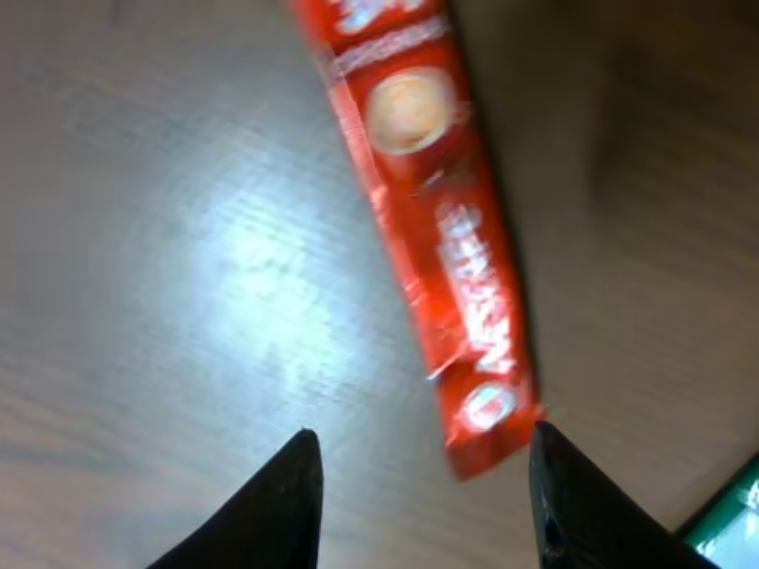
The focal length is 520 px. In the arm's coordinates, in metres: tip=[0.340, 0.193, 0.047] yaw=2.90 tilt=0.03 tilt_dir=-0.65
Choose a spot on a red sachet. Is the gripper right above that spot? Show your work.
Red sachet: at (427, 222)
Spot straight below the gripper: (420, 333)
Gap right in the picture ≈ 0.002 m
Gap up in the picture ≈ 0.032 m
Picture right, in the arm's axes = (cos(yaw), sin(yaw)) = (cos(2.90), sin(2.90)) = (-0.971, 0.239)
Picture up, in the arm's axes = (-sin(yaw), cos(yaw)) = (-0.239, -0.971)
Move = gap right × picture right + gap up × picture up = 0.002 × (-0.971, 0.239) + 0.032 × (-0.239, -0.971) = (-0.010, -0.031) m
Goal = tip + move = (0.340, 0.193) + (-0.010, -0.031) = (0.330, 0.162) m
Length of the move = √((-0.010)² + (-0.031)²) = 0.033 m
Lined up (within 0.02 m)? 0.033 ≥ 0.02, so no
